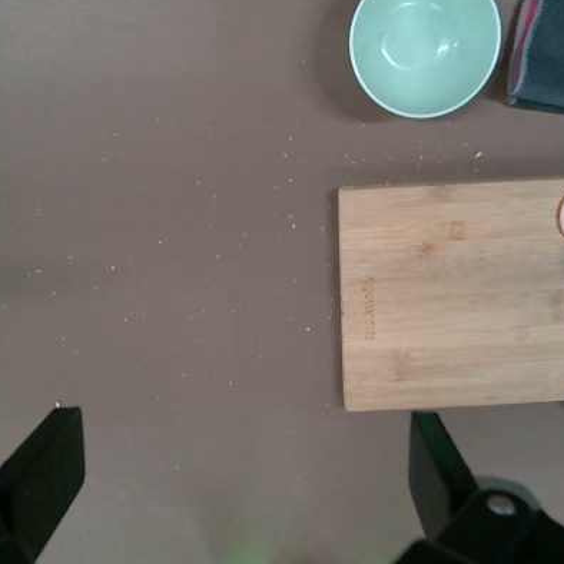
The horizontal offset in the image from the tool tip to the cutting board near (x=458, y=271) is 7.0 inches right.
Counting only the direction the gripper points, the cutting board is ahead of the jaw tips by 14.3 inches.
